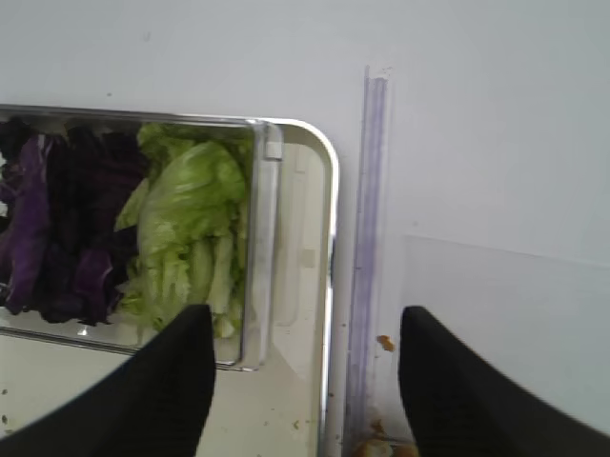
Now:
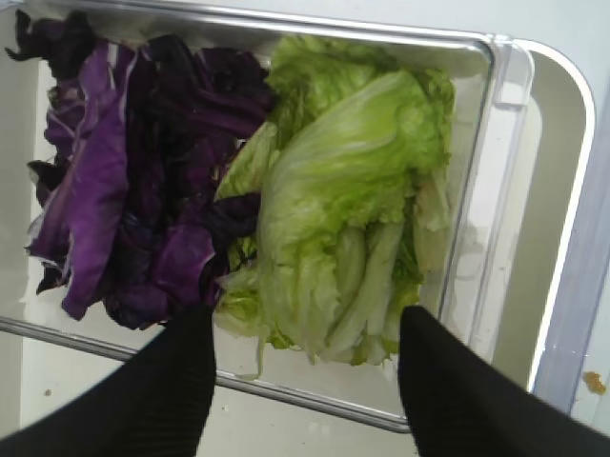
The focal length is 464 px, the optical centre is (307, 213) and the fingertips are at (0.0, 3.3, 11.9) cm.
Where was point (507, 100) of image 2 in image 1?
[271, 155]
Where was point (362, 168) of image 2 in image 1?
[191, 200]
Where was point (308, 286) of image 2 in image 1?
[169, 281]
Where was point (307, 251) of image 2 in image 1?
[167, 258]
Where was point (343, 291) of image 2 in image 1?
[197, 285]
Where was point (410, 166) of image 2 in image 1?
[228, 198]
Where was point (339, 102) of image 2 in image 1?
[173, 161]
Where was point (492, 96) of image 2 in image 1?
[259, 153]
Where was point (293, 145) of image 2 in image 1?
[151, 189]
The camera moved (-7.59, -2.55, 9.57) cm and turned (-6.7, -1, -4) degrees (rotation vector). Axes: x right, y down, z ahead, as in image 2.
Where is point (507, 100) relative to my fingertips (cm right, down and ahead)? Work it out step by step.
In image 1: (271, 155)
Lens distortion: small
Without the rotation = (271, 155) rotated by (6.7, 1, 4) degrees = (285, 97)
Shift in x = 285 - 507 = -222 px
Pixels from centre = 285 - 307 = -22 px
Depth = (focal length * move right - pixels from centre * move ahead) / shift = (464 * (-7.59) - (-22) * 9.57) / (-222) = (-3521.76 - (-210.54)) / (-222) = -3311.22 / (-222) = 14.9 cm
Right of the camera = (x - centre x) * depth / focal length = (507 - 307) * 14.9 / 464 = 6.4 cm
Down from the camera = (y - centre y) * depth / focal length = (100 - 213) * 14.9 / 464 = -3.6 cm
Offset = (right, down, depth) - fingertips = (6.4, -3.6, 14.9) - (0.0, 3.3, 11.9) = (6.4, -6.9, 3.0) cm
Would closing now pinch that exact spot? no
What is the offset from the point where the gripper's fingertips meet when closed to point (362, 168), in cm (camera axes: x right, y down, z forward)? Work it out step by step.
In image 1: (191, 200)
Lens distortion: small
Without the rotation = (191, 200) rotated by (6.7, 1, 4) degrees = (201, 138)
Shift in x = 201 - 362 = -161 px
Pixels from centre = 201 - 307 = -106 px
Depth = (focal length * move right - pixels from centre * move ahead) / shift = (464 * (-7.59) - (-106) * 9.57) / (-161) = (-3521.76 - (-1014.42)) / (-161) = -2507.34 / (-161) = 15.6 cm
Right of the camera = (x - centre x) * depth / focal length = (362 - 307) * 15.6 / 464 = 1.8 cm
Down from the camera = (y - centre y) * depth / focal length = (168 - 213) * 15.6 / 464 = -1.5 cm
Offset = (right, down, depth) - fingertips = (1.8, -1.5, 15.6) - (0.0, 3.3, 11.9) = (1.8, -4.8, 3.7) cm
Would closing now pinch that exact spot? no
